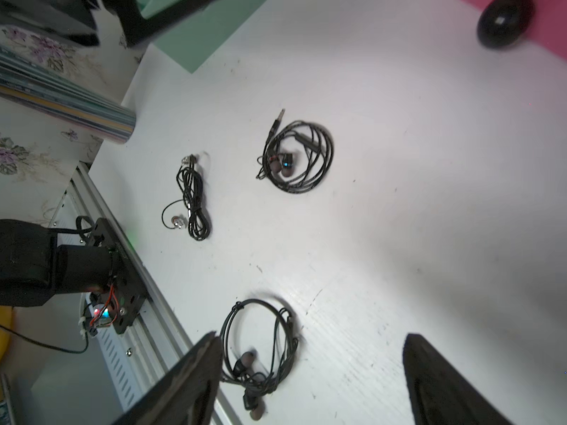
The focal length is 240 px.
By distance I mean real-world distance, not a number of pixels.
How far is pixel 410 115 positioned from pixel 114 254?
0.428 m

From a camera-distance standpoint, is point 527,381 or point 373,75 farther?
point 373,75

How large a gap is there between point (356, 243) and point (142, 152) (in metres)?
0.401

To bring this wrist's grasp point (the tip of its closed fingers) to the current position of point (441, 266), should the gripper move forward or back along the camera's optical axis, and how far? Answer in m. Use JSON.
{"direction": "forward", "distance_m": 0.067}

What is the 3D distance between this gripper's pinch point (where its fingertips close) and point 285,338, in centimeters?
13.1

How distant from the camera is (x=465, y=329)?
5.84 inches

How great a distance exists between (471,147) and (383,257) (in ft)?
0.331

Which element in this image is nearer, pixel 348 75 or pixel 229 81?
pixel 348 75

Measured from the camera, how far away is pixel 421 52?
19.8 centimetres

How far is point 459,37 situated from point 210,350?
0.266 metres

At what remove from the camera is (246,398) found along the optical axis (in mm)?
218

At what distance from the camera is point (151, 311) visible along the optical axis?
0.337 metres

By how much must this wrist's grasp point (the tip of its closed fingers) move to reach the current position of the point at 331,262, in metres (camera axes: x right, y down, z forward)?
(0.033, -0.008, 0.115)

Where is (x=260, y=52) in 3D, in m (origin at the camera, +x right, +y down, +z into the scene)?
(-0.028, -0.194, 0.315)

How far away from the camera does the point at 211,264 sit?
29.3 cm

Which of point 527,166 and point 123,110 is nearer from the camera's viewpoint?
point 527,166

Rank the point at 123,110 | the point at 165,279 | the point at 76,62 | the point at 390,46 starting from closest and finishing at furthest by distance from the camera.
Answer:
the point at 390,46, the point at 165,279, the point at 123,110, the point at 76,62

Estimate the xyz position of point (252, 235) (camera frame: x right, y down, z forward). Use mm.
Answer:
(-32, 23, 265)

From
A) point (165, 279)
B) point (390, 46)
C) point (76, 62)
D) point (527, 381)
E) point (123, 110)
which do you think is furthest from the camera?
point (76, 62)

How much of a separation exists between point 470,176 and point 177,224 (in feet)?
1.072

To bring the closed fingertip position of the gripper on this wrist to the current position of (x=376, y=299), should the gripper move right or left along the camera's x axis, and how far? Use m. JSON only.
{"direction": "right", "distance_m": 0.064}

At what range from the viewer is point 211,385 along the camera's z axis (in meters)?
0.089

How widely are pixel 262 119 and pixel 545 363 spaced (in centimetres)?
30.7

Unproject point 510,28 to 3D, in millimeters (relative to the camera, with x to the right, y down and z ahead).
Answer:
(153, -116, 145)

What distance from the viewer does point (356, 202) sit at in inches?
8.12

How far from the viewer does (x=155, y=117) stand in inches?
17.08

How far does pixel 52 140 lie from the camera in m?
0.529
